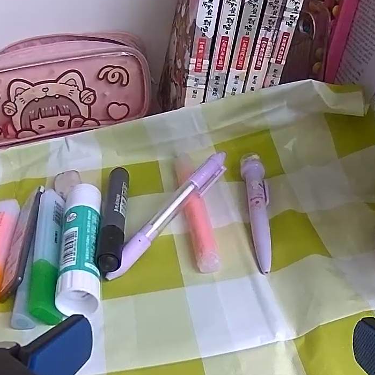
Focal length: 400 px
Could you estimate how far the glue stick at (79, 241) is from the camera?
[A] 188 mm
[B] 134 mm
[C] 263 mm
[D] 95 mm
[C] 263 mm
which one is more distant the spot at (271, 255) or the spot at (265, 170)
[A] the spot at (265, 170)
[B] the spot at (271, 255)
[A] the spot at (265, 170)
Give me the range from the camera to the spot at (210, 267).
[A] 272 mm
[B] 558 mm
[A] 272 mm
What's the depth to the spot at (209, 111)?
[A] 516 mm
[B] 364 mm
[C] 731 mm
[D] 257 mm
[B] 364 mm
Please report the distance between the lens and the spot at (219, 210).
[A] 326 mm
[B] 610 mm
[A] 326 mm
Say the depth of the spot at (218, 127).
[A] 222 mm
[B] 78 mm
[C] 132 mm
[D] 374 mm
[D] 374 mm
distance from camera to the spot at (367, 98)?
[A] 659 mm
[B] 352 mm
[B] 352 mm
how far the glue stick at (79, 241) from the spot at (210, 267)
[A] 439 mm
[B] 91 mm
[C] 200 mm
[B] 91 mm
